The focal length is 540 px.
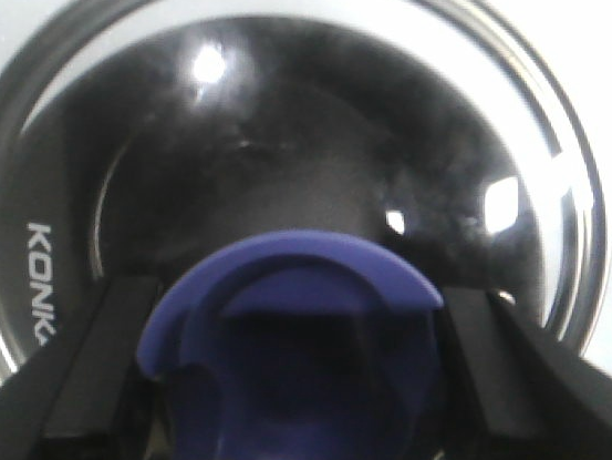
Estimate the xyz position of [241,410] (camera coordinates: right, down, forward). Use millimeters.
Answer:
(-12, 33, 101)

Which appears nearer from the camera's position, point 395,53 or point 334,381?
point 334,381

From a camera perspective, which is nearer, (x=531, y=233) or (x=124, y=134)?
(x=124, y=134)

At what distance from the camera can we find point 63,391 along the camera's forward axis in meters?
0.080

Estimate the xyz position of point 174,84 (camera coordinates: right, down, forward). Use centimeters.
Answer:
(-4.7, -5.1, 18.9)

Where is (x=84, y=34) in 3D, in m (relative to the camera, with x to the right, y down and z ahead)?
(-0.072, -0.064, 0.174)

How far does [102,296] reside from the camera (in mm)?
103

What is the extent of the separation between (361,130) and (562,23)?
111mm

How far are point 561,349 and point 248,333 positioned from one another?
52 mm

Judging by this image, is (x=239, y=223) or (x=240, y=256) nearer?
(x=240, y=256)

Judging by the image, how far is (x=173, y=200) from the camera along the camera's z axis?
196 mm

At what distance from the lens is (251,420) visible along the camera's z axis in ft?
0.331

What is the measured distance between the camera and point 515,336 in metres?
0.095

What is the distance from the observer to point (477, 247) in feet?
0.702

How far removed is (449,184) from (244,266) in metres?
0.136

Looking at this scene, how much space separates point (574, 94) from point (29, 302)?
23.5 cm

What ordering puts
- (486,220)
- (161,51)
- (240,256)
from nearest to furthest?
(240,256) < (161,51) < (486,220)

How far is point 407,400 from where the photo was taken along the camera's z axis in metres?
0.100

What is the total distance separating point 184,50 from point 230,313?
0.121 meters

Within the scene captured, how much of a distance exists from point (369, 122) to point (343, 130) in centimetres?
1.0

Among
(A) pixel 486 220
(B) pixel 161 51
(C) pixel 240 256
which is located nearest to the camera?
(C) pixel 240 256

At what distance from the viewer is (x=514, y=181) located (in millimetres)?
213

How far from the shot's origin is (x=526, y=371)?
0.090m
